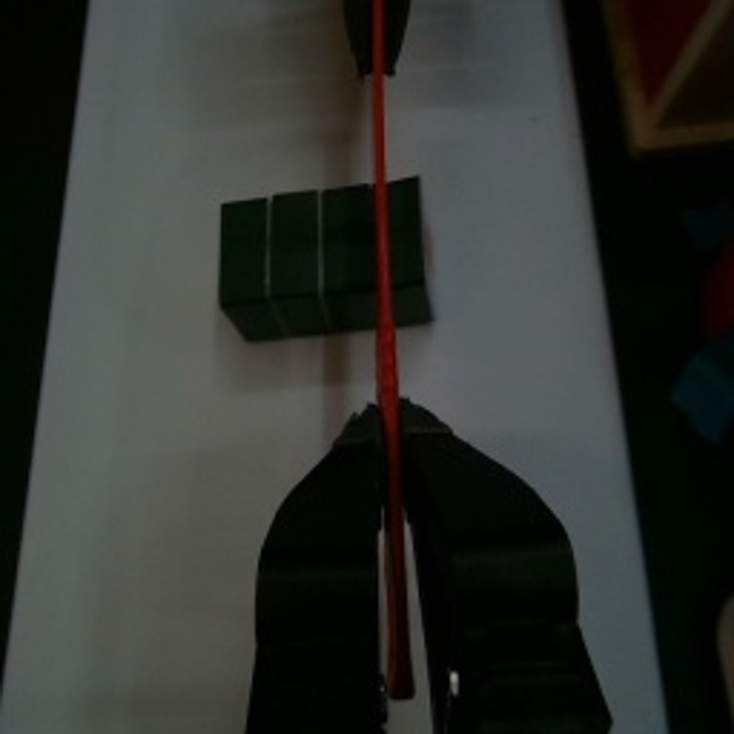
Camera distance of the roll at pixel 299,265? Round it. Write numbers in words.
seven inches

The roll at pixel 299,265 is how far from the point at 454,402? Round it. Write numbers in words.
three inches

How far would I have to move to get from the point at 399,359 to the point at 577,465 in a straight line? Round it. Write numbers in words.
three inches

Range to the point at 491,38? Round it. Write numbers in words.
nine inches

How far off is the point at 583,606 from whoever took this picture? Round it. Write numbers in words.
seven inches

